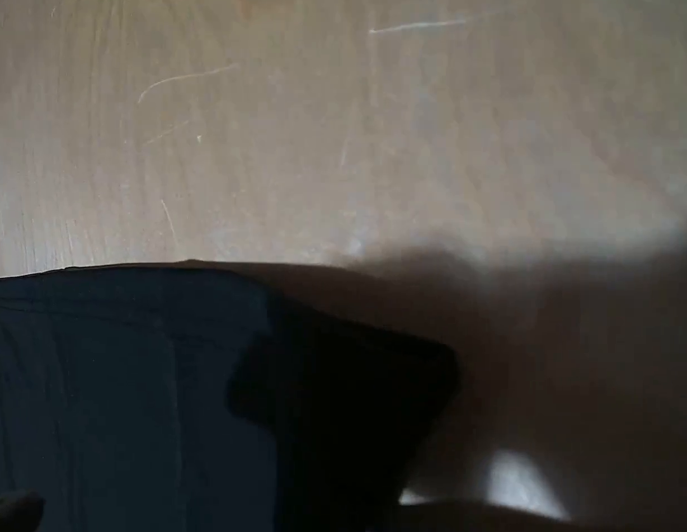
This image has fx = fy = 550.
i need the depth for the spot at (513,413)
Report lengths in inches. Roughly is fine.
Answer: 4
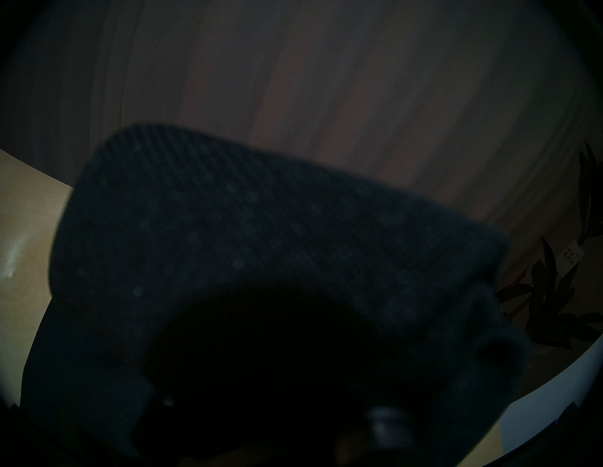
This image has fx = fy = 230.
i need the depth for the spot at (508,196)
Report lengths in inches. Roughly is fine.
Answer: 30
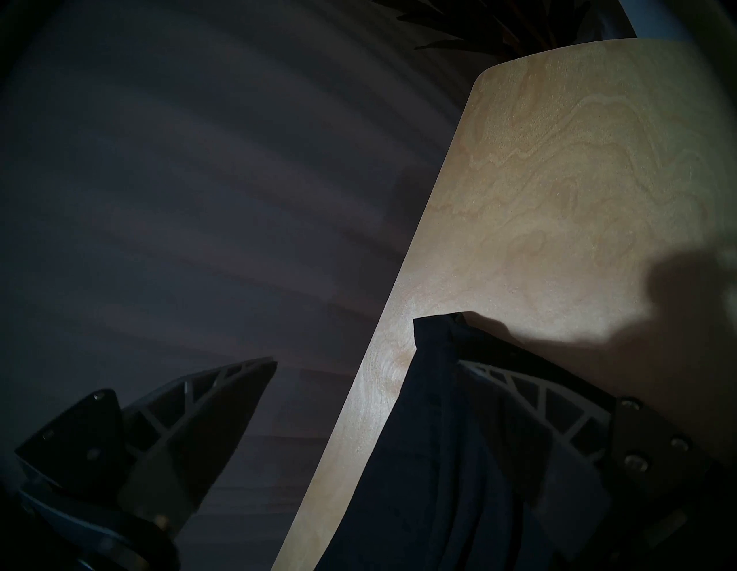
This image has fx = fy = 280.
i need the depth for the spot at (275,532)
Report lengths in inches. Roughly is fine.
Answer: 39
